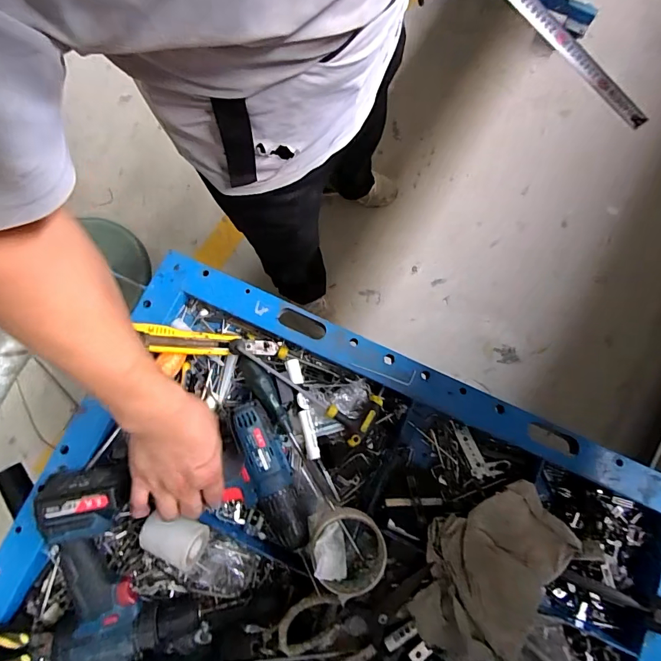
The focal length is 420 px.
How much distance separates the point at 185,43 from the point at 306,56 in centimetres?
11.9

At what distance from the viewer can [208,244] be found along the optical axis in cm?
138.1

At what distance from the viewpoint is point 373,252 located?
54.80 inches

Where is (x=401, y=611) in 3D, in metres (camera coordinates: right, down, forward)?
(0.084, 0.334, 0.507)

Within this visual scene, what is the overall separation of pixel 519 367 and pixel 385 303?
1.510 ft

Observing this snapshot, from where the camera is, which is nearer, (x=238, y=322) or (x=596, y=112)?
(x=238, y=322)

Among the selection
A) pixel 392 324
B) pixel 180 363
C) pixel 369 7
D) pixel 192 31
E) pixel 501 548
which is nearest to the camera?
pixel 192 31

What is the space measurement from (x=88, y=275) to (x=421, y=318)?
113.1cm

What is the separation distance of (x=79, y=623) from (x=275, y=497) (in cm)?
25.2

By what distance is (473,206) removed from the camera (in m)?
1.417

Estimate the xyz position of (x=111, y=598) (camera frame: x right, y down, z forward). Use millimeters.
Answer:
(-252, 306, 482)

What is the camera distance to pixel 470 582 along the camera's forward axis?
0.488 m

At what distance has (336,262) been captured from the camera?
4.518ft

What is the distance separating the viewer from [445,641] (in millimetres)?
486

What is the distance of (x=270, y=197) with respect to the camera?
559mm

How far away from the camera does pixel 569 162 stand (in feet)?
4.852

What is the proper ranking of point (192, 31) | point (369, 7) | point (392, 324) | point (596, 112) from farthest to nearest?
1. point (596, 112)
2. point (392, 324)
3. point (369, 7)
4. point (192, 31)

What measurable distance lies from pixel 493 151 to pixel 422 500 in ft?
4.417

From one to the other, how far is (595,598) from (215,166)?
0.690m

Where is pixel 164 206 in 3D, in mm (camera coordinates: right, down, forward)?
(-550, -412, 1348)

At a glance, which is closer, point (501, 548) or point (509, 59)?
point (501, 548)

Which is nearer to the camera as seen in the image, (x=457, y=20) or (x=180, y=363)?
(x=180, y=363)

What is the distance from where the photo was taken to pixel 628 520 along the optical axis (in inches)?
21.72
